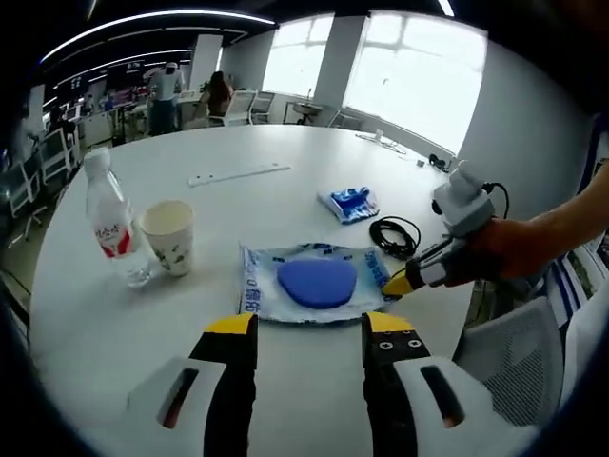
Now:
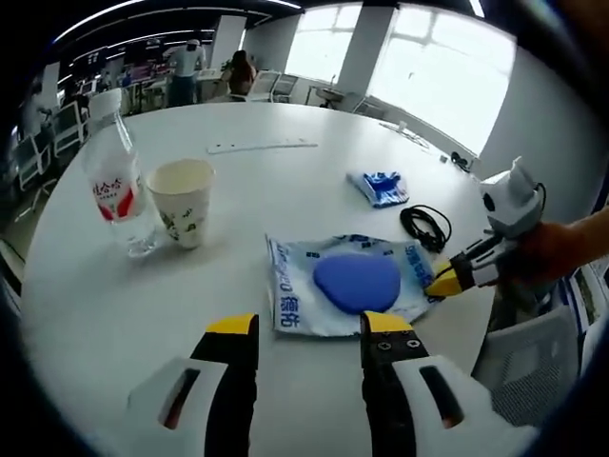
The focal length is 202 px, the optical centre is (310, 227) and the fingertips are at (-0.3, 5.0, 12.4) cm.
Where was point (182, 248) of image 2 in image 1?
[173, 275]
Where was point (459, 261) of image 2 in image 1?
[411, 263]
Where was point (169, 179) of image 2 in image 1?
[158, 219]
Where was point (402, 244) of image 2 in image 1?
[362, 250]
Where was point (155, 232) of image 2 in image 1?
[150, 264]
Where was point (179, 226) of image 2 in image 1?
[169, 258]
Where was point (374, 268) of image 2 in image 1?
[332, 271]
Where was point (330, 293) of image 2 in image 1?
[291, 290]
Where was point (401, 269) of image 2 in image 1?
[358, 272]
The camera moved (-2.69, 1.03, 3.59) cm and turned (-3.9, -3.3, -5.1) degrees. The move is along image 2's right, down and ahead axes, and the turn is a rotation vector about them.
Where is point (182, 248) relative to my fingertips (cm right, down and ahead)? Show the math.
Same point in image 1: (173, 275)
Lens distortion: too large to triangulate
Estimated depth ≈ 19.2 cm
Right of the camera ≈ -14.3 cm
Down from the camera ≈ 2.3 cm
Offset = (right, down, depth) − fingertips = (-14.3, 2.3, 19.2) − (-0.3, 5.0, 12.4) = (-14.0, -2.7, 6.8) cm
Between the fingers? no
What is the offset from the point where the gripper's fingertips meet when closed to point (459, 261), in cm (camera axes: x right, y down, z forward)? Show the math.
Same point in image 1: (411, 263)
Lens distortion: too large to triangulate
Estimated depth ≈ 18.8 cm
Right of the camera ≈ 17.6 cm
Down from the camera ≈ 4.0 cm
Offset = (right, down, depth) − fingertips = (17.6, 4.0, 18.8) − (-0.3, 5.0, 12.4) = (17.9, -1.0, 6.4) cm
Between the fingers? no
